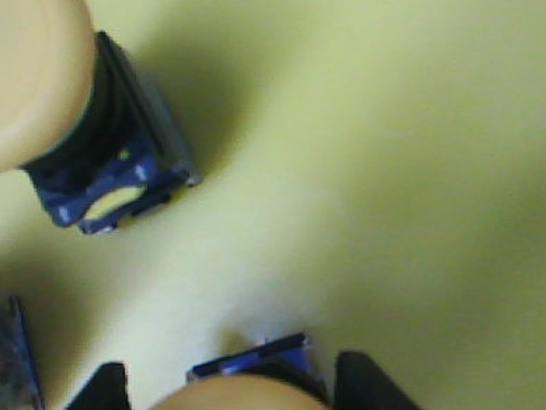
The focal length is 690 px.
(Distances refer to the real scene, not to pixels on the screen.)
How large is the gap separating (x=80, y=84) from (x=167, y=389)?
0.296 ft

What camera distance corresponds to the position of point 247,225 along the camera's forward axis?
175 mm

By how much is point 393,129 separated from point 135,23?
0.075 meters

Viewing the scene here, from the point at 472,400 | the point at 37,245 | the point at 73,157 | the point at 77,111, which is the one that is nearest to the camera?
the point at 77,111

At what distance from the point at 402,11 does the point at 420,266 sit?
0.064 metres

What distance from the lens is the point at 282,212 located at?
17.4 cm

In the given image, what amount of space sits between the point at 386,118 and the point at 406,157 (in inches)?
0.44

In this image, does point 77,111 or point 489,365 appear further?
point 489,365

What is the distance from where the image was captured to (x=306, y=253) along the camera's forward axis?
6.75 inches

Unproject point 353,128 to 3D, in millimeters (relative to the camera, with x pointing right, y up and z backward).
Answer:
(20, 19, -175)

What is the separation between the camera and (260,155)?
0.177 meters

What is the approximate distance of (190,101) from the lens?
0.599 feet

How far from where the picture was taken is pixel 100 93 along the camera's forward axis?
12.8 centimetres

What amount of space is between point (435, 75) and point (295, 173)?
0.042 meters

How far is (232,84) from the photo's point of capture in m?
0.182

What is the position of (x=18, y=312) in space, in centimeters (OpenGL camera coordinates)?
(-6.6, -2.8, -17.5)

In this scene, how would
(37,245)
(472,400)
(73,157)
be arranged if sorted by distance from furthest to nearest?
(37,245) → (472,400) → (73,157)

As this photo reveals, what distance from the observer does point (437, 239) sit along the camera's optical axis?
0.550 ft

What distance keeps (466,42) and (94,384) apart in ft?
0.405

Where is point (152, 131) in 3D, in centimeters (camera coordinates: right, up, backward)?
(-2.6, 1.6, -14.7)

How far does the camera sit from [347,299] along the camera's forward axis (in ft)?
0.552

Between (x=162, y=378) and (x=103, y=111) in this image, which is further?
(x=162, y=378)
